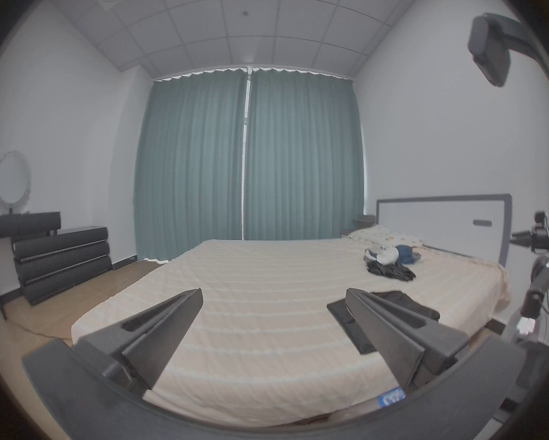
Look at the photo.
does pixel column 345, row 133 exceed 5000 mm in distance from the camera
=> Nope.
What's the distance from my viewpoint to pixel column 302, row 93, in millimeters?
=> I'd estimate 1845 mm.
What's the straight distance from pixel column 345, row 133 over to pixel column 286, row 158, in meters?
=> I get 0.980 m.
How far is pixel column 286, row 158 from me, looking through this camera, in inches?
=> Estimated at 75.5 in.
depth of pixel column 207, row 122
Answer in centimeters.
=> Estimated at 177.7 cm.
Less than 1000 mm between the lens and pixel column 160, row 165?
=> Nope.
